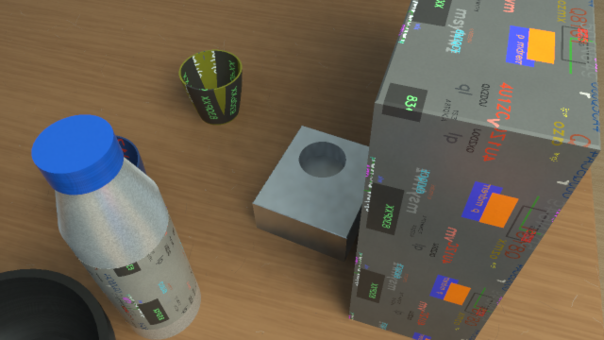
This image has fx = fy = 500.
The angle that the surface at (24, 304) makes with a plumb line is 20°.
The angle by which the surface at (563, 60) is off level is 0°.
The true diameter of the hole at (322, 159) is 31 mm.
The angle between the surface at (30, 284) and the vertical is 3°.
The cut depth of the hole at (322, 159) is 15 mm.
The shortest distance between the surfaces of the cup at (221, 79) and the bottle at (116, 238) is 118 mm.
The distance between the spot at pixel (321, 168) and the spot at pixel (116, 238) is 166 mm.
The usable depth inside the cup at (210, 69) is 36 mm.
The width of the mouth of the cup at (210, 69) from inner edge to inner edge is 44 mm.
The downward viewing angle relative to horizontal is 51°.
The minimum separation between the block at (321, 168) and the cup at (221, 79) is 59 mm.
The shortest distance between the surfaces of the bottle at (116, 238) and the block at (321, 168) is 52 mm.
